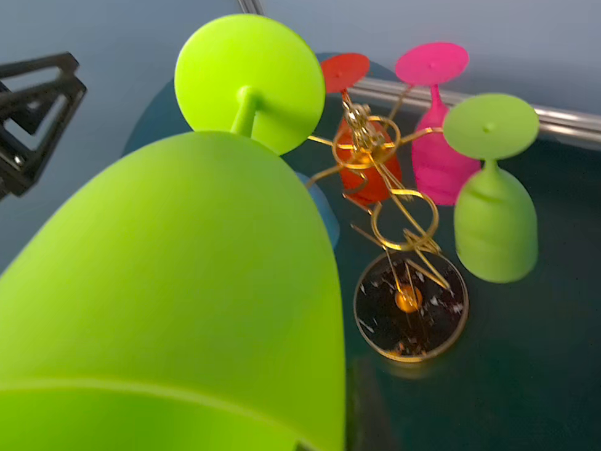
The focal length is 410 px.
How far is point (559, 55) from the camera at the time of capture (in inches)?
21.95

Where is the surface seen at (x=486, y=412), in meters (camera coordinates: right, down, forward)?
(0.213, 0.192, 0.496)

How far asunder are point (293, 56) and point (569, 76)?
0.581 metres

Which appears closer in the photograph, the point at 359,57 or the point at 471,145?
the point at 471,145

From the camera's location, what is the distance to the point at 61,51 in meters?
0.703

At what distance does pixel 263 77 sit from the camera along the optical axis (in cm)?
19.1

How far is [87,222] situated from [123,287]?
21mm

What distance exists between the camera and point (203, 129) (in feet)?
0.673

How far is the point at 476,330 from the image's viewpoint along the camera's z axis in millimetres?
548

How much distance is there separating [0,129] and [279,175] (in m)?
0.299

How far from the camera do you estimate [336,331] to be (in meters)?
0.091

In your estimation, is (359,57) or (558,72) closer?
(359,57)

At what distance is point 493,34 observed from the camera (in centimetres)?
59.7

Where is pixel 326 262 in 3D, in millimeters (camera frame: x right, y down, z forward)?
(7, 7, 100)

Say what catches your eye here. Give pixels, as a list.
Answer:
- gold wire wine glass rack (386, 190)
- lime green wine glass (151, 305)

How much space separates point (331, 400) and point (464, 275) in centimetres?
56.2

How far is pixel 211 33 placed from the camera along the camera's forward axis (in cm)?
18.5

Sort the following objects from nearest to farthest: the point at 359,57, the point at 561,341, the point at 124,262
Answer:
1. the point at 124,262
2. the point at 359,57
3. the point at 561,341
